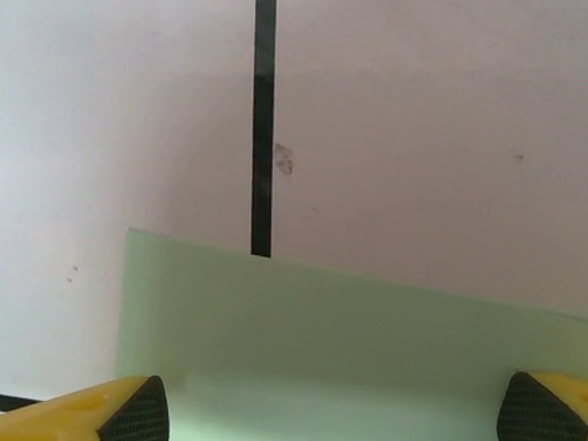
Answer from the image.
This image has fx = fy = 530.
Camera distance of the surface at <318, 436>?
4.0 inches.
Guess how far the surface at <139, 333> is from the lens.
4.3 inches.
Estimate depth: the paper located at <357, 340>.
3.8 inches.
